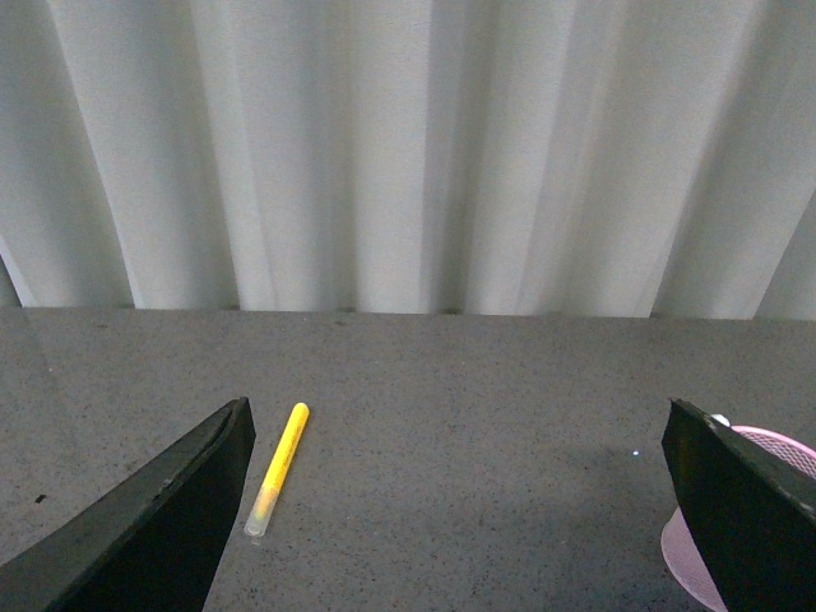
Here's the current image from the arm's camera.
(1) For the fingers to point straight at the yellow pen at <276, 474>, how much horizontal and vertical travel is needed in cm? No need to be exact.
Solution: left by 11 centimeters, down by 25 centimeters
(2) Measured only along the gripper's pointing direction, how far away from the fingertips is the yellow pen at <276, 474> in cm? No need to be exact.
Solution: 21 centimeters
